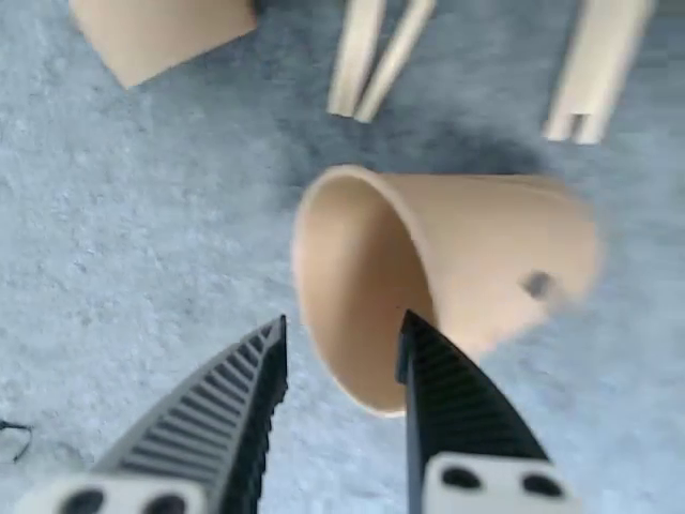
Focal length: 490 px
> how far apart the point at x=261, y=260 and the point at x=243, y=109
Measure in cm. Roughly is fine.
roughly 7 centimeters
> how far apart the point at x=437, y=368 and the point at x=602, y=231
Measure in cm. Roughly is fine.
roughly 14 centimeters
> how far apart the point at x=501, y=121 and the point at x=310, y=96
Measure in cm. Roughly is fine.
roughly 8 centimeters
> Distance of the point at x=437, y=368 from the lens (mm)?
I'd say 106 millimeters.
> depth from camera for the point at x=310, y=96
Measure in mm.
Close to 208 millimeters.
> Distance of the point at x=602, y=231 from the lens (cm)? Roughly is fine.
Approximately 20 centimeters.
